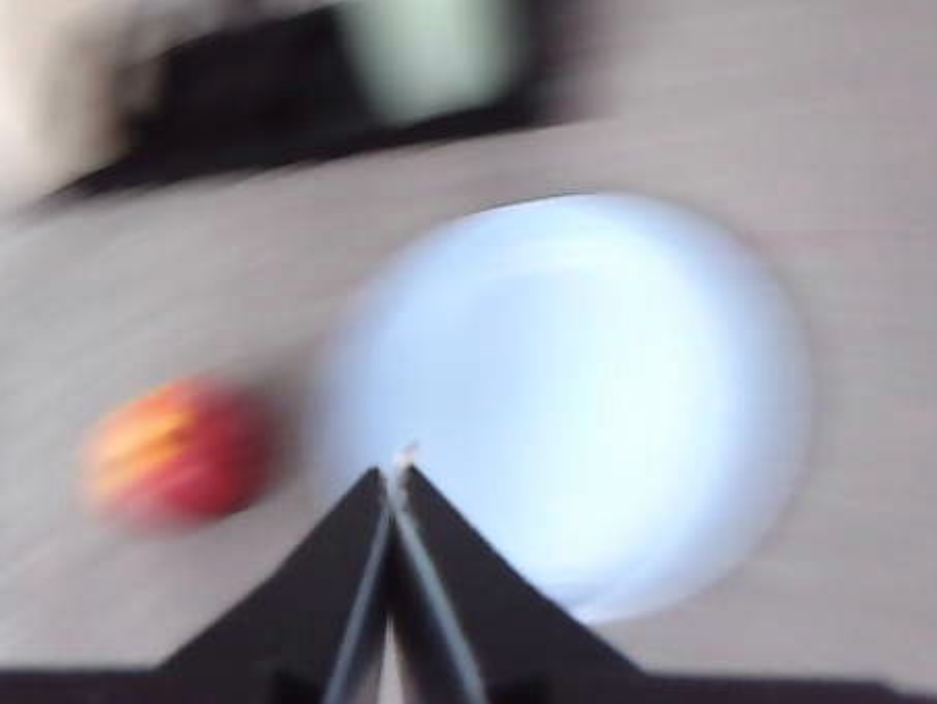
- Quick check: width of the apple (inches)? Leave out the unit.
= 2.8
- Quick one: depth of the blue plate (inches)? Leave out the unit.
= 17.0
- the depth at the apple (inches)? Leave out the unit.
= 17.7
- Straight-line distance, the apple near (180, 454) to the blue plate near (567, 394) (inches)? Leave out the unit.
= 7.4
